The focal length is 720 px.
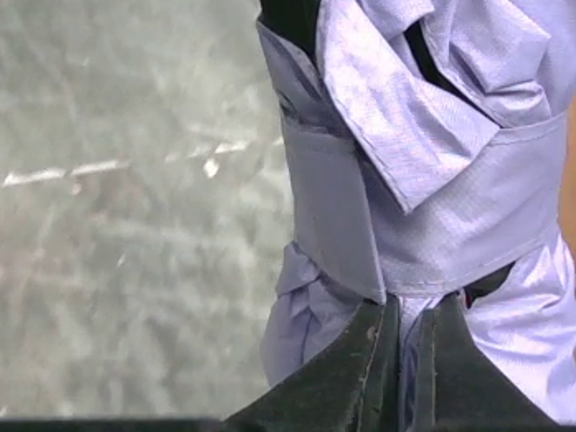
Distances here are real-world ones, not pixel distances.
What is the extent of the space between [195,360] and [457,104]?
0.856 feet

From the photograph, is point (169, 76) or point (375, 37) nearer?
point (375, 37)

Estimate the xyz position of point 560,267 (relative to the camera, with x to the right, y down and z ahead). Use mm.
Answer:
(59, 11, 149)

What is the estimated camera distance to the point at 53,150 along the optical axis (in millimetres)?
340

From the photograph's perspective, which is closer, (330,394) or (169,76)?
(330,394)

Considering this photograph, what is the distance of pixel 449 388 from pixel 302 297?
0.249 feet

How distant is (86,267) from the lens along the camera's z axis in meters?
0.338

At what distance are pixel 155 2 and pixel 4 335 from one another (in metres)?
0.167

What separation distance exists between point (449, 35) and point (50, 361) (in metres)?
0.265

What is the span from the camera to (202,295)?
354 mm

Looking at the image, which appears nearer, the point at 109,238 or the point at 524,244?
the point at 524,244

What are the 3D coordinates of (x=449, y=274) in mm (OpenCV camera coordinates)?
(29, 11, 128)

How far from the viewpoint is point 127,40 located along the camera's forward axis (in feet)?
1.181

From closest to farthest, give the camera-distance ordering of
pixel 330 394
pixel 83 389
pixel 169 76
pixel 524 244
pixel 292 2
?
1. pixel 330 394
2. pixel 292 2
3. pixel 524 244
4. pixel 83 389
5. pixel 169 76

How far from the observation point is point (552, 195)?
137 mm

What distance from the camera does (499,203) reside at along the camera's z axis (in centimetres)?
12.5

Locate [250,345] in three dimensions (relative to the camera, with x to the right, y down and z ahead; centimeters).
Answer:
(-1.7, 6.3, 35.9)

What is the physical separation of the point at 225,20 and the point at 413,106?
287mm

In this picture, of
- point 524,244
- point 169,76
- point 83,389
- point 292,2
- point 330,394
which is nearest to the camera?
point 330,394

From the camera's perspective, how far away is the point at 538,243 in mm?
139

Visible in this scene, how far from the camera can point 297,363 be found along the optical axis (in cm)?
16.4

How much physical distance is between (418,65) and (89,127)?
10.21 inches

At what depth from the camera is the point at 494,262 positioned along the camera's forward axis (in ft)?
0.430
